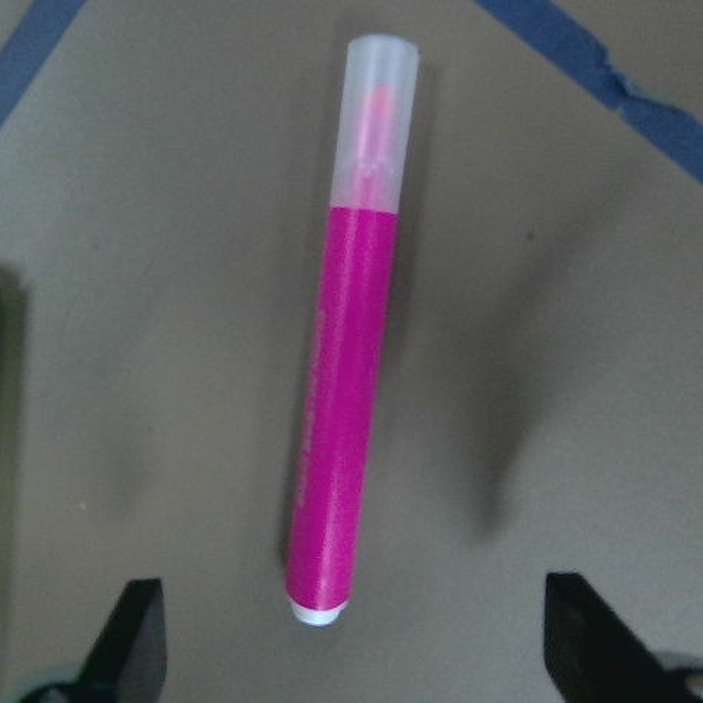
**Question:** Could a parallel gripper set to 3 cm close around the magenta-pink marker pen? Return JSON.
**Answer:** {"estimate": true}

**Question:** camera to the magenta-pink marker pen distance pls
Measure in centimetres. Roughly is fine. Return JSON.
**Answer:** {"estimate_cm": 14}

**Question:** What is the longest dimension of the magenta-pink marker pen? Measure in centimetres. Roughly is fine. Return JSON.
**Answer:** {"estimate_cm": 13}

